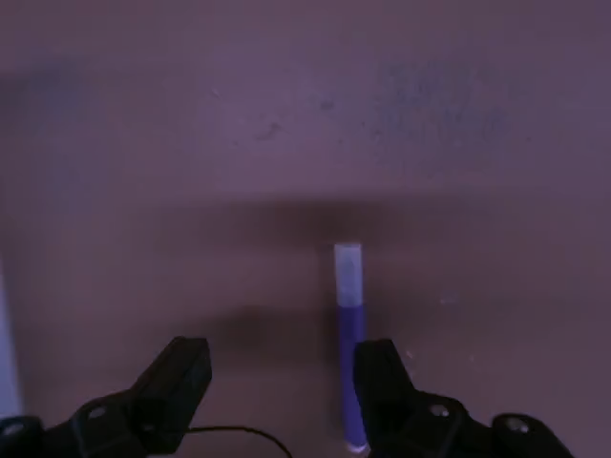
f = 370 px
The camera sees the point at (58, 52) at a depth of 20.0 cm.
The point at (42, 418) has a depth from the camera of 23.7 cm.
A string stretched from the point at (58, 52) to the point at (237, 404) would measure 23.1 cm.
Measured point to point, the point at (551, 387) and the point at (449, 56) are 21.4 cm apart.
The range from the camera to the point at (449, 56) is 20.1 cm.
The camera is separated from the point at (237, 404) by 23.7 cm.
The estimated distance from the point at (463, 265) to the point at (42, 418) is 28.4 cm.
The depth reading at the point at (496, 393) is 23.6 cm.
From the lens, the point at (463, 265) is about 22.1 cm away.
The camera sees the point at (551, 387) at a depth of 23.5 cm.
